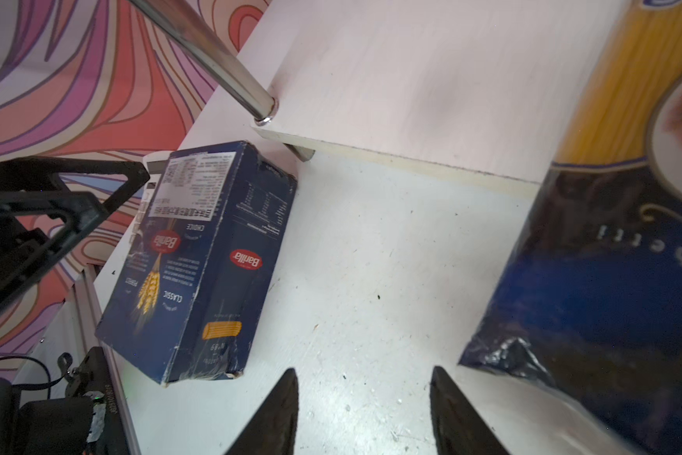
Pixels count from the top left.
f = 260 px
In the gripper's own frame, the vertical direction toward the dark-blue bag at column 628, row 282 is up.
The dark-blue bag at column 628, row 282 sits 9 centimeters from the gripper's fingertips.
